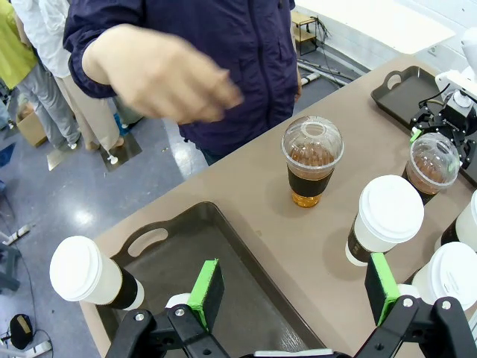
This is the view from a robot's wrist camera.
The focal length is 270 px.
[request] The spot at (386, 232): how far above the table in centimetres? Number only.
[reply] 16.1
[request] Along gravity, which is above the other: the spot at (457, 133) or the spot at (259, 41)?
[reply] spot at (259, 41)
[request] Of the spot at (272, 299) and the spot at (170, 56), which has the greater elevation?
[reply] spot at (170, 56)
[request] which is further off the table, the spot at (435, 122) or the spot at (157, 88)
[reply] spot at (157, 88)
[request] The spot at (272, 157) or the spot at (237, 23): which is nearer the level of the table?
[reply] spot at (272, 157)
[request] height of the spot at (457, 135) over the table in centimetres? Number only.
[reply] 12.0
